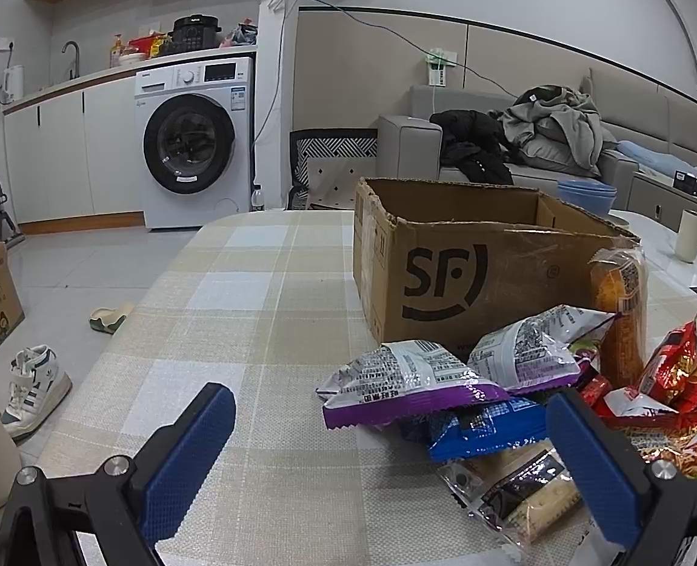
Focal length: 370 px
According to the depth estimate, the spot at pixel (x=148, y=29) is 7 ft from the camera.
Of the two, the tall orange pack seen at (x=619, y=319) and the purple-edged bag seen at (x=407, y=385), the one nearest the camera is the purple-edged bag.
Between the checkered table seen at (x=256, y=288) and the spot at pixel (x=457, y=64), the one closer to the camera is the checkered table seen at (x=256, y=288).
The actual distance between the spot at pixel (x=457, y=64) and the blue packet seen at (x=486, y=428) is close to 10 ft.
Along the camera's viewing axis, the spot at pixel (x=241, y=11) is 7 ft out.
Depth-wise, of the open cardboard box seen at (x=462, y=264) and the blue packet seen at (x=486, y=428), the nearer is the blue packet.
